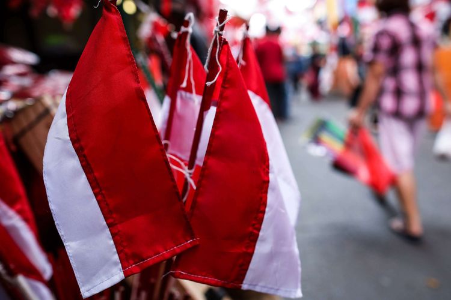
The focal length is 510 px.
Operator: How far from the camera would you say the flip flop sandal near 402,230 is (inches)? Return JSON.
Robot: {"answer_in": 109.5}
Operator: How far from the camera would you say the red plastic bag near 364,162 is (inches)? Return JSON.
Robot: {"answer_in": 108.8}
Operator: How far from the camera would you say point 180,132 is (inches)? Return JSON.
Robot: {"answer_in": 55.5}
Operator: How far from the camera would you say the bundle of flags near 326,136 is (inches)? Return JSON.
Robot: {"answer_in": 112.7}
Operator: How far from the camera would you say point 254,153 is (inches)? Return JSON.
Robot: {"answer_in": 49.7}
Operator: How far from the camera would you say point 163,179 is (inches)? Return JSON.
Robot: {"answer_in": 48.1}
